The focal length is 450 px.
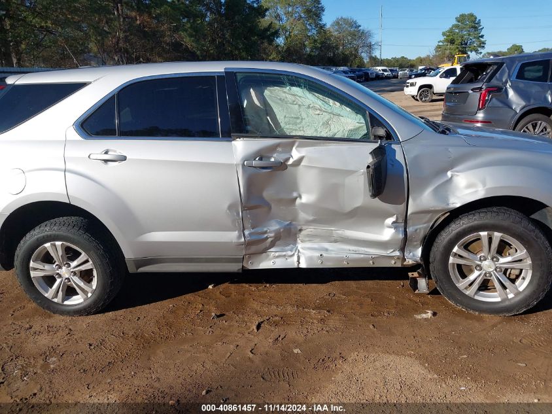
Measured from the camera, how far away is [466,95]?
25.9 feet

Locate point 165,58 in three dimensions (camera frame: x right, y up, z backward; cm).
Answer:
(-761, 1019, -3076)

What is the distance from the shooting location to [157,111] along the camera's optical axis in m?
3.34

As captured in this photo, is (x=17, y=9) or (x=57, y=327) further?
(x=17, y=9)

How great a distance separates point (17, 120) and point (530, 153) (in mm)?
3752

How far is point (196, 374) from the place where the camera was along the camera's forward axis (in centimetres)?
279

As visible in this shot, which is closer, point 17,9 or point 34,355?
point 34,355

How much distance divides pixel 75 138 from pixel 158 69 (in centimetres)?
81

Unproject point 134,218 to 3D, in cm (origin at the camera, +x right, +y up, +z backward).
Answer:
(-103, -9, -327)

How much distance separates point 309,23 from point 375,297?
256 ft

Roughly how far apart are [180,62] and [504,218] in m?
2.74

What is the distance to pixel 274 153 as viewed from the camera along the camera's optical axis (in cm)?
321

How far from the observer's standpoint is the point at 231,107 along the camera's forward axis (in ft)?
10.8

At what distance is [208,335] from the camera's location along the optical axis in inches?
126

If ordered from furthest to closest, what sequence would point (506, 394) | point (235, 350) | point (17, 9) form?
point (17, 9) > point (235, 350) > point (506, 394)

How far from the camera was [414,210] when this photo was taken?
3195mm

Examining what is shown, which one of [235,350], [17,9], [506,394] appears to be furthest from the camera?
[17,9]

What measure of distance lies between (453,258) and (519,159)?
83cm

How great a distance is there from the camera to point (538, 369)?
271 centimetres

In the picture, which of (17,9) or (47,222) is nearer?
(47,222)

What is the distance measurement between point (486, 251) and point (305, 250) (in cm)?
128

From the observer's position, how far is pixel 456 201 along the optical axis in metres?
3.14

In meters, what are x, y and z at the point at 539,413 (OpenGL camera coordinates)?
(1.38, -1.08, -2.35)
